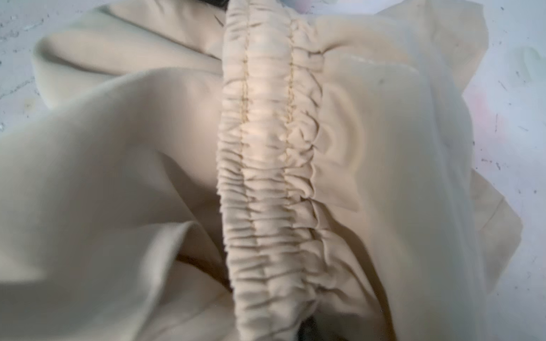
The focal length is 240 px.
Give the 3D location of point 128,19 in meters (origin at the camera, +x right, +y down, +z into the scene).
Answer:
(-0.104, -0.102, 0.179)

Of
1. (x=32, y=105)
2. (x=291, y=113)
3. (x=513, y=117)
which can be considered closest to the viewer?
(x=291, y=113)

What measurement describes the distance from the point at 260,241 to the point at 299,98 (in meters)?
0.05

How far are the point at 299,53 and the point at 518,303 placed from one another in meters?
0.23

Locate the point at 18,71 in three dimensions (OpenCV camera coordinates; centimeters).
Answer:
(-19.7, -7.2, 19.3)

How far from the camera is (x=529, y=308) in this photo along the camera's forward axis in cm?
16.8

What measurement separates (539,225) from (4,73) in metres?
0.43

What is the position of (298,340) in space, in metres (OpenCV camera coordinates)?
(0.008, 0.047, 0.069)

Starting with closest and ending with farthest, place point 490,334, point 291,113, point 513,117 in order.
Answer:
1. point 291,113
2. point 490,334
3. point 513,117

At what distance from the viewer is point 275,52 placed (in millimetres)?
94

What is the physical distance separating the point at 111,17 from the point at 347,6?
0.644ft

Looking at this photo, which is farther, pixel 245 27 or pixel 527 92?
pixel 527 92

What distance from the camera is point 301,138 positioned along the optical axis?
0.303 feet

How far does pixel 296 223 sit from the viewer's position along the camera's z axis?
0.09 meters

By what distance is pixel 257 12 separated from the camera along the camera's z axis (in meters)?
0.10

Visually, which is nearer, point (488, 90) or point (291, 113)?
point (291, 113)

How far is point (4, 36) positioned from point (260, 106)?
24.9cm

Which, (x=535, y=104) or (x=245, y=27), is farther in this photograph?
(x=535, y=104)

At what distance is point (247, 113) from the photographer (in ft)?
0.30

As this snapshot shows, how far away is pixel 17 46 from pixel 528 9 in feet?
1.54

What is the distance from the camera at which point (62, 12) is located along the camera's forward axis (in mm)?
210

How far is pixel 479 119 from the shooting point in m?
0.21

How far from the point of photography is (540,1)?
249 millimetres
